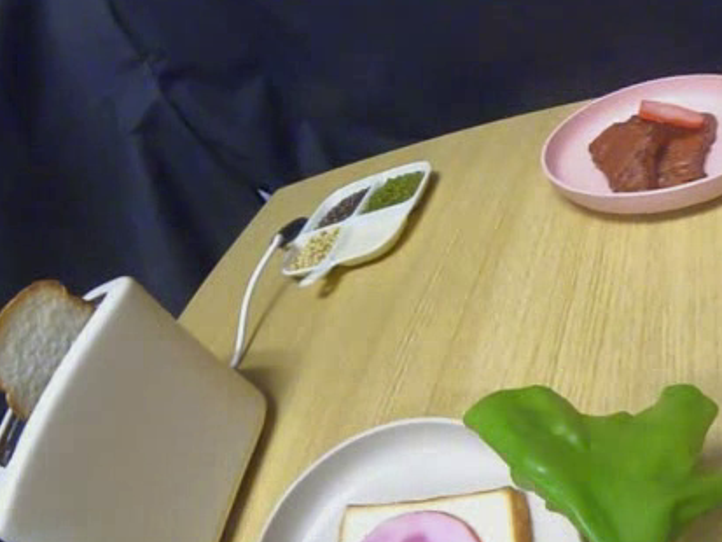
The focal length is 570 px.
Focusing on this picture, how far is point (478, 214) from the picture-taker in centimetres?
51.0

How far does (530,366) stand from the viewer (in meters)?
0.328

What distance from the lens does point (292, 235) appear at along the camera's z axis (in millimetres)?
717

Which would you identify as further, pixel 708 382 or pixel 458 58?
pixel 458 58

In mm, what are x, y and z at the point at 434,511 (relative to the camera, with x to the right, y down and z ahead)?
(26, 128, 250)

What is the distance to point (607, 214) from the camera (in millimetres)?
403

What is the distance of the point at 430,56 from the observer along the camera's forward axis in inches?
30.70

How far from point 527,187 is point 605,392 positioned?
27.5 cm

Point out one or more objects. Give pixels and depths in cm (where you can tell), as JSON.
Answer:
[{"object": "small divided dish", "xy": [357, 221], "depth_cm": 59.9}, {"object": "greens", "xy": [612, 467], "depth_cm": 14.0}, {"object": "pink plate", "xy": [666, 142], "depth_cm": 39.4}, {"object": "white toaster", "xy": [128, 474]}]

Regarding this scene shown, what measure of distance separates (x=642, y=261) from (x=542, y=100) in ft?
1.551

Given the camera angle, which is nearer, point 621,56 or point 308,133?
point 621,56

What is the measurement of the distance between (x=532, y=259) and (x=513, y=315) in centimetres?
6.3

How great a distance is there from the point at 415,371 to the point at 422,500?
13.9 cm

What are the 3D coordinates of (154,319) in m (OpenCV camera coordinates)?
(-0.146, 0.031, 0.375)

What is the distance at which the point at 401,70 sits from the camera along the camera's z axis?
831 millimetres

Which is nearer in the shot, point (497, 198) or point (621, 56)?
point (497, 198)

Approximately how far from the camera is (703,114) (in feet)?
1.357

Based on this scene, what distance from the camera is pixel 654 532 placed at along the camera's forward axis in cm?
11.6
